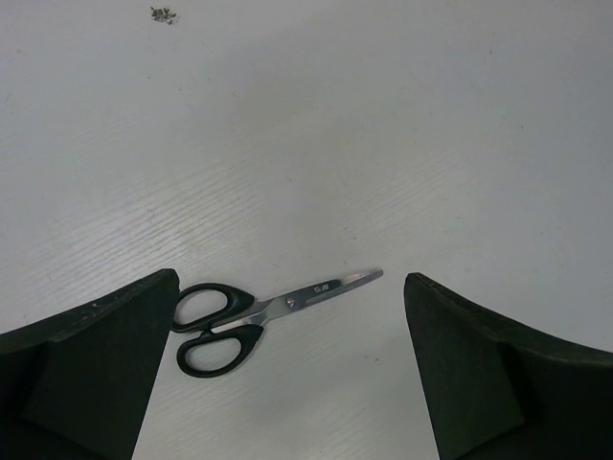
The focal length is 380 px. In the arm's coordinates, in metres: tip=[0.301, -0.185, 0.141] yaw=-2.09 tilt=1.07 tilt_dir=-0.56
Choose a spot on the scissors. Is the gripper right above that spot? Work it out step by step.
Scissors: at (241, 320)
Spot straight below the gripper: (282, 291)
Offset right in the image ~ -0.028 m
Offset up in the image ~ -0.022 m
Image right, in the arm's axes = (cos(yaw), sin(yaw)) = (cos(-2.09), sin(-2.09)) = (-0.496, -0.868)
Image up, in the arm's axes = (-sin(yaw), cos(yaw)) = (0.868, -0.496)
Move = offset right * image right + offset up * image up = -0.028 * (-0.496, -0.868) + (-0.022) * (0.868, -0.496) = (-0.005, 0.035) m
Target = tip + move = (0.301, -0.185) + (-0.005, 0.035) = (0.296, -0.150) m
Length of the move = sqrt((-0.005)**2 + 0.035**2) = 0.035 m
Lined up (within 0.02 m)? 0.035 >= 0.02, so no
